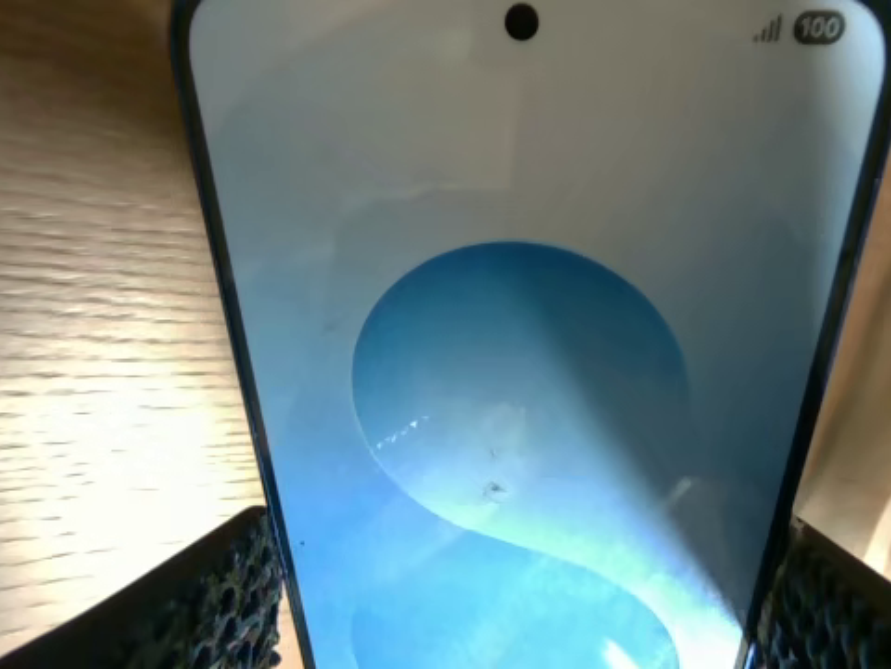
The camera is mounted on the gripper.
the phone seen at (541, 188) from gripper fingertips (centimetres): 5.8
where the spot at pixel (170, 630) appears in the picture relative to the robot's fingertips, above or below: below
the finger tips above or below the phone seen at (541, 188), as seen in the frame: below
